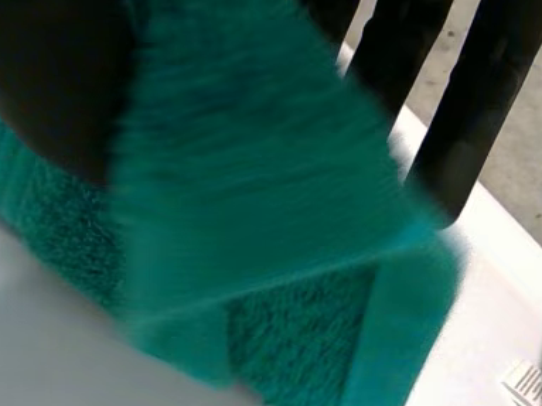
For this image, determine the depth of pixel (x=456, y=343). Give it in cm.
27.5 cm
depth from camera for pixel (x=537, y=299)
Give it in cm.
39.8 cm
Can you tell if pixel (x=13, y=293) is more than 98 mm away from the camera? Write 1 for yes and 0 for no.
1
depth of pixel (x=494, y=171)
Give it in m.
0.548 m
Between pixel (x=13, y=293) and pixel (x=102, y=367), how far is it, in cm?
2.9 cm
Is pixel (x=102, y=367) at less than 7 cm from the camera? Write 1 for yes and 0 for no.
0
